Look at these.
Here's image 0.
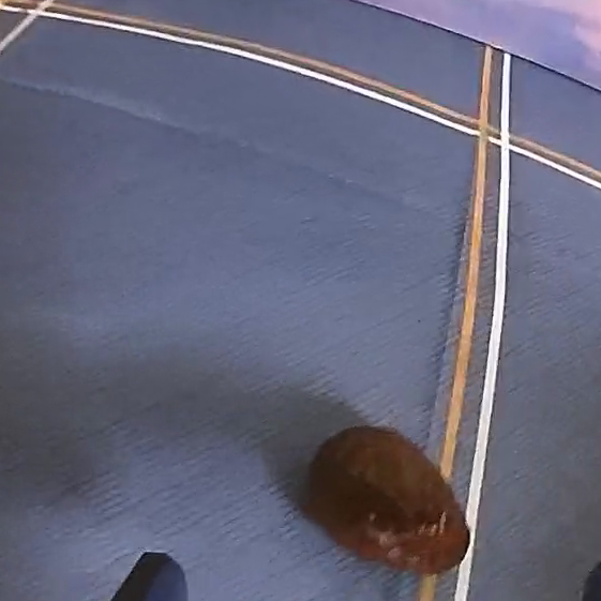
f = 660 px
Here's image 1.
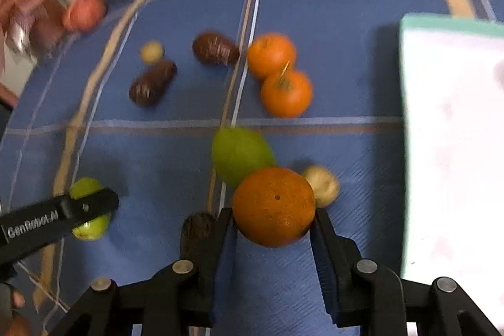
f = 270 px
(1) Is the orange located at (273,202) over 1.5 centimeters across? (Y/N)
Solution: Y
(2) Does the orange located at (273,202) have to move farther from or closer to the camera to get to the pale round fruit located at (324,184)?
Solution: Farther
